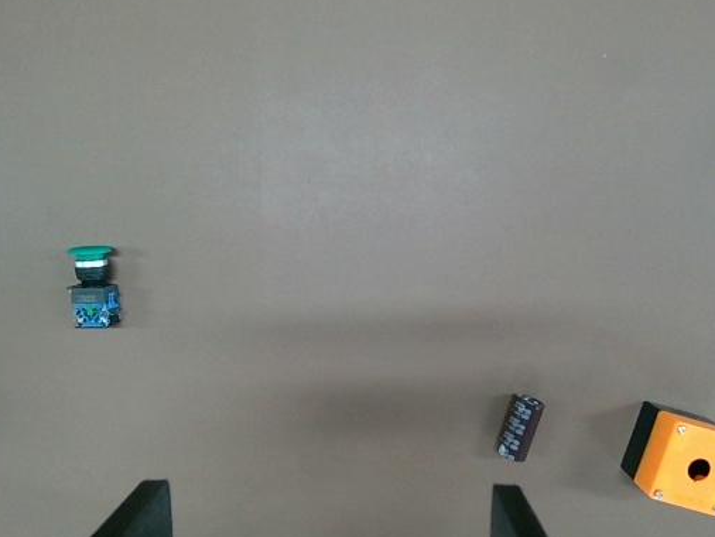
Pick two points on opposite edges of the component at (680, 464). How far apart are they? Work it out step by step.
Real span ≈ 8.7 cm
Opposite edges: (667, 502), (699, 416)
Span in the image = √((699 − 667)² + (502 − 416)²) = 92 px
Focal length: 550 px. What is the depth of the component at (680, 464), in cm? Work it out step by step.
Distance from the camera = focal length × real span ÷ span in the image = 550 × 8.7 ÷ 92 = 52.0 cm
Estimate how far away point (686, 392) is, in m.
0.555
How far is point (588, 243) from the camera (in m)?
0.535
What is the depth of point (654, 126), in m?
0.519
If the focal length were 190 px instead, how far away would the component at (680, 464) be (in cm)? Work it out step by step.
Distance from the camera = focal length × real span ÷ span in the image = 190 × 8.7 ÷ 92 = 18.0 cm
